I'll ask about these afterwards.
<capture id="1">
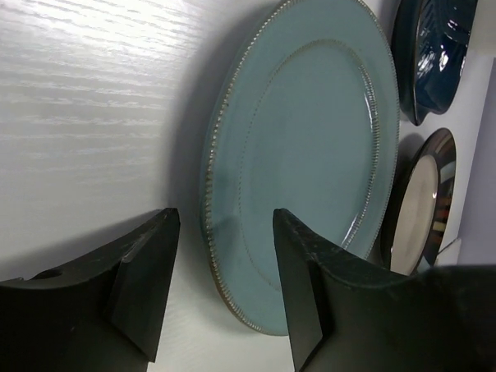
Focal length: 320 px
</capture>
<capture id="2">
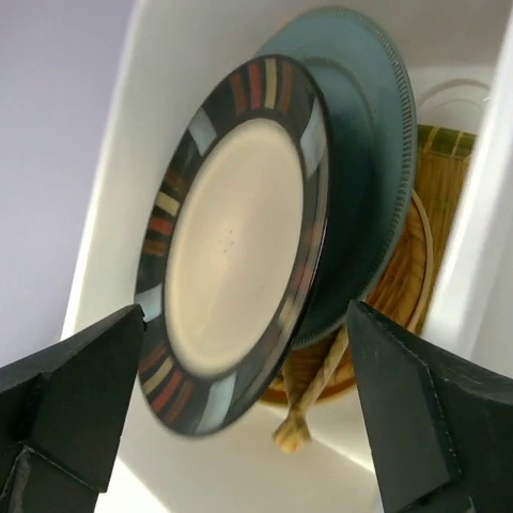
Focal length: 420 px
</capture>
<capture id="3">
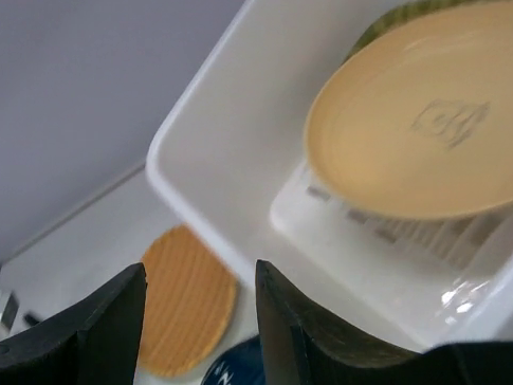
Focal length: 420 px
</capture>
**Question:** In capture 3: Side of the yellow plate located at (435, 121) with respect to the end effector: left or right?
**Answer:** right

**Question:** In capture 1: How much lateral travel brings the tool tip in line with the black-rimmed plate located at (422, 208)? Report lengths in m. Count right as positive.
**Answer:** 0.252

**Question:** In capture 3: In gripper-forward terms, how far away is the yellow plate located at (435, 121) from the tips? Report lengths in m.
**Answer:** 0.164

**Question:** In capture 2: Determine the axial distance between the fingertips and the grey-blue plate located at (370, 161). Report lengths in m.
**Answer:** 0.092

